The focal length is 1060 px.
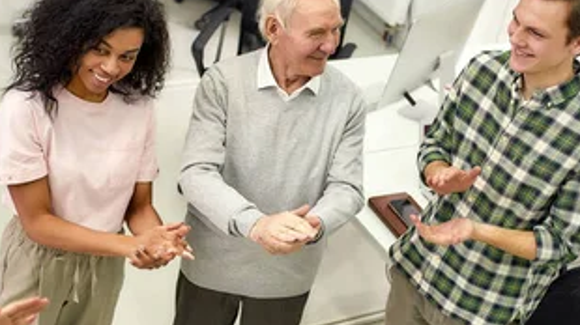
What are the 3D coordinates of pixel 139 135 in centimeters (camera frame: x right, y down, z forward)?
(-34, -6, 244)

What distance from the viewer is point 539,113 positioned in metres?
2.49

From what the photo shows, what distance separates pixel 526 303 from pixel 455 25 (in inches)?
51.6

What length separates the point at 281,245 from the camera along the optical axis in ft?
7.79

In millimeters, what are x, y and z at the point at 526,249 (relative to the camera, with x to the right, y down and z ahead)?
(564, 207, 2511)

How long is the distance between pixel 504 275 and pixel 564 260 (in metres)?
0.15

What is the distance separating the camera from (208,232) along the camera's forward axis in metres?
2.67

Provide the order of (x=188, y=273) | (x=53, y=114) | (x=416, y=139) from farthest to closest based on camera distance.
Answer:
(x=416, y=139), (x=188, y=273), (x=53, y=114)

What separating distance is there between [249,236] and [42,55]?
0.61 metres

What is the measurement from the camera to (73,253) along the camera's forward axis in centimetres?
246

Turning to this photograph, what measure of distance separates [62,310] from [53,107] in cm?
57

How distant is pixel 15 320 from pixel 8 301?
666mm

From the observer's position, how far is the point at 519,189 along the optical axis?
8.35ft

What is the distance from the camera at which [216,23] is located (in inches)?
178

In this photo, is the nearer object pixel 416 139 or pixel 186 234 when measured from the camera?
pixel 186 234

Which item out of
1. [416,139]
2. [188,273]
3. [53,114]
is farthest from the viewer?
[416,139]

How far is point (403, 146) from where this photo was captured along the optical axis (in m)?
3.75

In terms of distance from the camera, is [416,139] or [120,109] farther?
[416,139]

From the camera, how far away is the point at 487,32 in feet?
18.4

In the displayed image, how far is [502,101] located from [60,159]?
105 cm

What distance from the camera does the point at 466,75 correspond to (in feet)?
8.72

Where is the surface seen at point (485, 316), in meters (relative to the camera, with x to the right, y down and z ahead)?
(0.50, 0.40, 2.70)

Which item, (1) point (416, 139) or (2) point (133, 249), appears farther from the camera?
(1) point (416, 139)
